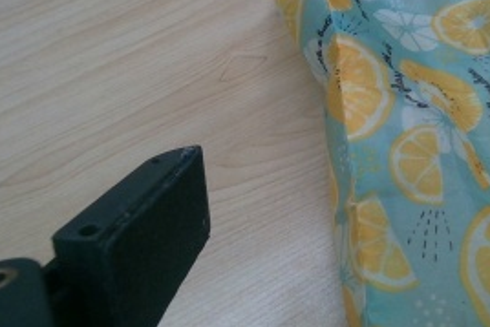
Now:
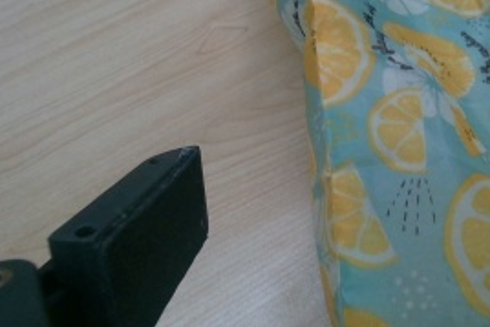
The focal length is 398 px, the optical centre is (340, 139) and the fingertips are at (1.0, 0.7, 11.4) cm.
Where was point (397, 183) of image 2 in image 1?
[417, 213]
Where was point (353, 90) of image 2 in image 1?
[375, 126]
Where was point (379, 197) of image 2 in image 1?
[400, 226]
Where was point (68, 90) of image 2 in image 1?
[96, 113]
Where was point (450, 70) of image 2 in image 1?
[459, 105]
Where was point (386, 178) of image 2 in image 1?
[407, 208]
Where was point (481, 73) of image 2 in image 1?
[488, 109]
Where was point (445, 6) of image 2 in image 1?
[453, 43]
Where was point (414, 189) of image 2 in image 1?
[432, 219]
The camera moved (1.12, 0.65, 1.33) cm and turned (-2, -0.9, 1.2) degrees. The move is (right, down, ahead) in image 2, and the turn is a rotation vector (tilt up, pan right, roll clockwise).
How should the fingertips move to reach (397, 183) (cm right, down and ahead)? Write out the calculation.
In image 1: (417, 213)
Lens distortion: small
Without the rotation = (417, 213) rotated by (2, 0.9, -1.2) degrees = (424, 197)
Parallax in x = 424 − 397 = 27 px
Pixels from centre = 424 − 340 = 84 px
Depth = (focal length × move right − pixels from centre × move ahead) ÷ parallax = (398 × 1.12 − 84 × 1.33) ÷ 27 = (445.76 − 111.72) ÷ 27 = 334.04 ÷ 27 = 12.4 cm
Right of the camera = (x − centre x) × depth ÷ focal length = (397 − 340) × 12.4 ÷ 398 = 1.8 cm
Down from the camera = (y − centre y) × depth ÷ focal length = (183 − 139) × 12.4 ÷ 398 = 1.4 cm
From the fingertips = (right, down, depth) − fingertips = (1.8, 1.4, 12.4) − (1.0, 0.7, 11.4) = (0.8, 0.7, 1.0) cm
Between the fingers? maybe
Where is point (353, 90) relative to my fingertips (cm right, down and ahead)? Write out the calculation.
In image 1: (375, 126)
Lens distortion: small
Without the rotation = (375, 126) rotated by (2, 0.9, -1.2) degrees = (381, 111)
Parallax in x = 381 − 353 = 28 px
Pixels from centre = 381 − 340 = 41 px
Depth = (focal length × move right − pixels from centre × move ahead) ÷ parallax = (398 × 1.12 − 41 × 1.33) ÷ 28 = (445.76 − 54.53) ÷ 28 = 391.23 ÷ 28 = 14.0 cm
Right of the camera = (x − centre x) × depth ÷ focal length = (353 − 340) × 14.0 ÷ 398 = 0.5 cm
Down from the camera = (y − centre y) × depth ÷ focal length = (90 − 139) × 14.0 ÷ 398 = -1.7 cm
From the fingertips = (right, down, depth) − fingertips = (0.5, -1.7, 14.0) − (1.0, 0.7, 11.4) = (-0.5, -2.4, 2.6) cm
Between the fingers? no
